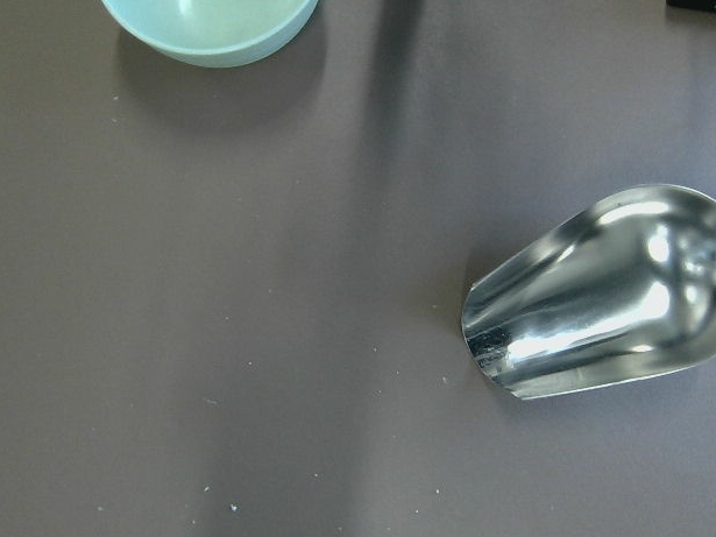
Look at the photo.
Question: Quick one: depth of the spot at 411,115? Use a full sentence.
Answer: The camera is separated from the spot at 411,115 by 330 mm.

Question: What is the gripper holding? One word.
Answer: Nothing

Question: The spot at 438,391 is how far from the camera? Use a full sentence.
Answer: The camera is separated from the spot at 438,391 by 314 mm.

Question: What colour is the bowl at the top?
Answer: The bowl is a pale bluish green.

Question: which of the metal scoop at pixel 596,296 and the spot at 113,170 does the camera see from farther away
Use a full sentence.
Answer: Of the metal scoop at pixel 596,296 and the spot at 113,170, the more remote from the camera is the spot at 113,170.

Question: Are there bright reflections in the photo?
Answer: Yes, bright highlights show on the shiny metal.

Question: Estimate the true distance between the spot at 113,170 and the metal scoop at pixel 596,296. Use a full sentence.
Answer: The spot at 113,170 and the metal scoop at pixel 596,296 are 293 mm apart.

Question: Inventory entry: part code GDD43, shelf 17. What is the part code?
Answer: The part code is GDD43.

